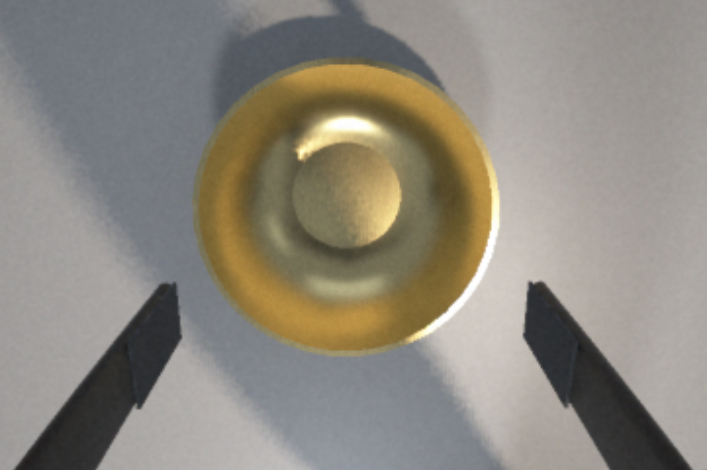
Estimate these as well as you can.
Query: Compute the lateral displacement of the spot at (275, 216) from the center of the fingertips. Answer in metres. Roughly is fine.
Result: Maybe 0.04 m to the left.
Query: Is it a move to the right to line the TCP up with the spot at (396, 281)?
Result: yes
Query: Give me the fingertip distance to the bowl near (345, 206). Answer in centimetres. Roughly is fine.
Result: The bowl near (345, 206) is 16 cm away.
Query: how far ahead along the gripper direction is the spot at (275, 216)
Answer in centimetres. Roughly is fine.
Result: 16 cm or so.
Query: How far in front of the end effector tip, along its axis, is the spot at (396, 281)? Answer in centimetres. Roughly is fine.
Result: Something like 15 cm.
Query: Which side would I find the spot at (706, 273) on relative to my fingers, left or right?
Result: The answer is right.
